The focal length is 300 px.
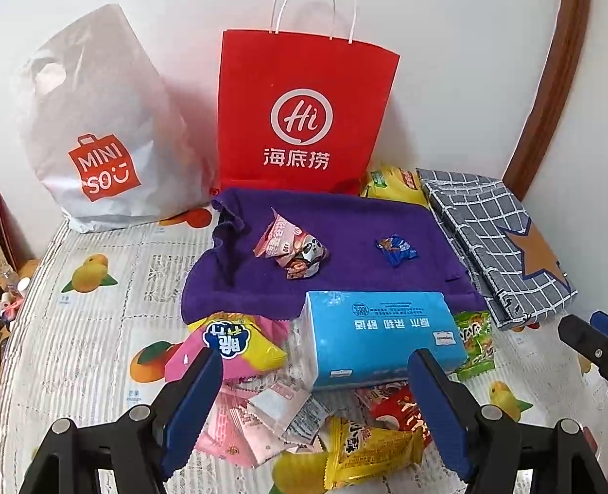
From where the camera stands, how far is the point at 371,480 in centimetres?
19.6

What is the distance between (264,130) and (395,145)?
299 mm

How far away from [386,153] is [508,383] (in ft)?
1.550

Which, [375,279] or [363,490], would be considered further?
[375,279]

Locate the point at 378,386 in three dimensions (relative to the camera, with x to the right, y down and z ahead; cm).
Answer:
(7.3, 13.6, 26.4)

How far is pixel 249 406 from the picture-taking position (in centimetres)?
20.7

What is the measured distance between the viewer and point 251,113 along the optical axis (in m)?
0.371

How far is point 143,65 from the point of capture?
0.276 metres

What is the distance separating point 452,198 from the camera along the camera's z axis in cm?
51.8

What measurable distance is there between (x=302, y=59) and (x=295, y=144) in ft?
0.409

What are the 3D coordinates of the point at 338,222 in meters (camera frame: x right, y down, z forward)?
(0.054, -0.038, 0.464)

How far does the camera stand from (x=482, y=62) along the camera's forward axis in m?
0.451

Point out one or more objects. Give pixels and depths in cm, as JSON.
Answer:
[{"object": "blue tissue pack", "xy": [379, 337], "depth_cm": 25.1}, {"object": "small blue packet", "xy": [396, 250], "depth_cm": 41.4}, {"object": "pink panda packet", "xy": [294, 250], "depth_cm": 34.0}, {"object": "purple towel", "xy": [339, 247], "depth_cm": 42.3}, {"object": "fruit-print tablecloth", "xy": [91, 325], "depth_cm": 27.2}]

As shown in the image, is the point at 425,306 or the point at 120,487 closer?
the point at 120,487

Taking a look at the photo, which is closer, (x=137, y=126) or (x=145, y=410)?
(x=145, y=410)

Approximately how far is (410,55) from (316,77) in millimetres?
240

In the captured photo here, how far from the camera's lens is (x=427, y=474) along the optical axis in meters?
0.199

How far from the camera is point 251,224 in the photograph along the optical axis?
431 millimetres
